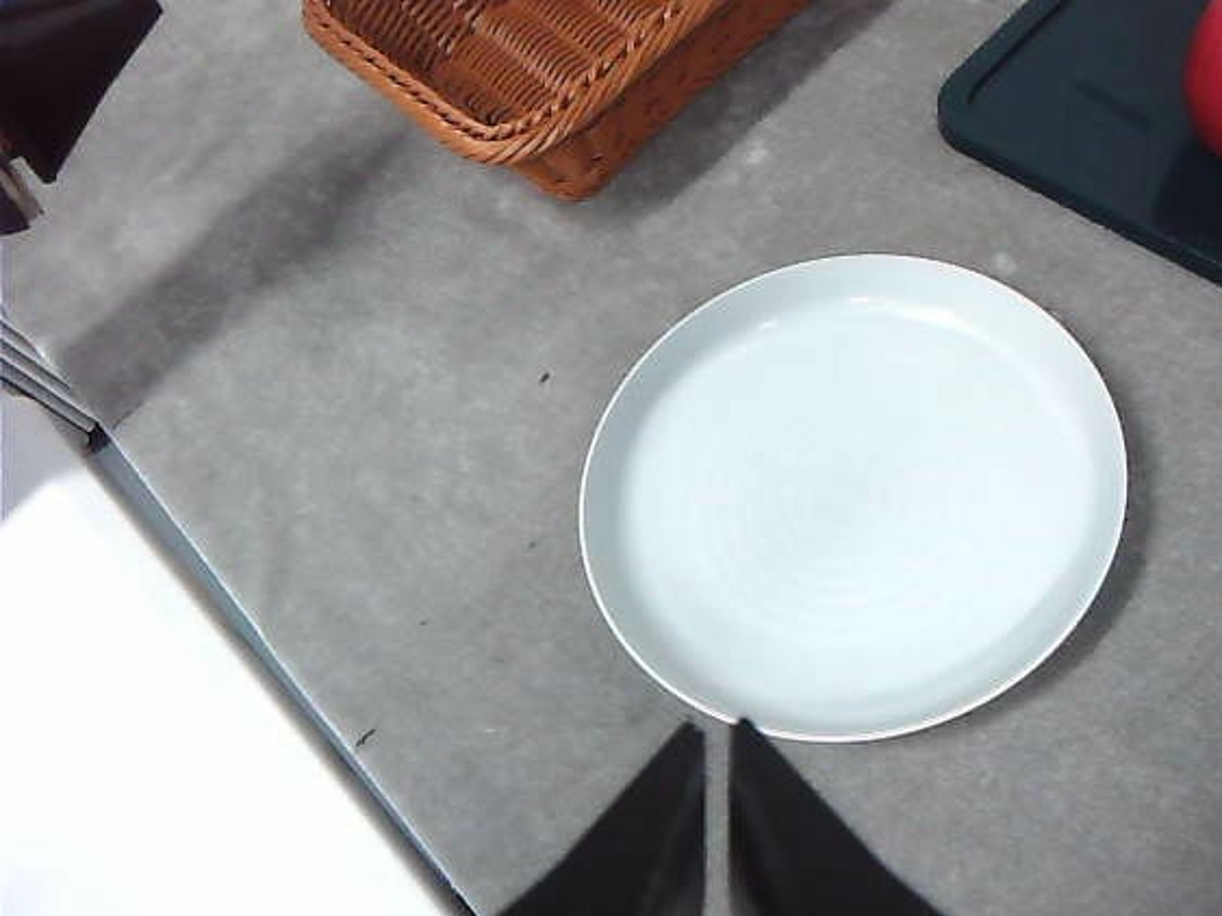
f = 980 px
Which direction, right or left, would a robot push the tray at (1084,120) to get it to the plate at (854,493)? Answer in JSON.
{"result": "left"}

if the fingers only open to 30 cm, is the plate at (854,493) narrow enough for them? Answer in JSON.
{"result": true}

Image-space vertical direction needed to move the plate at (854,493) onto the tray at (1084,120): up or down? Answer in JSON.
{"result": "up"}

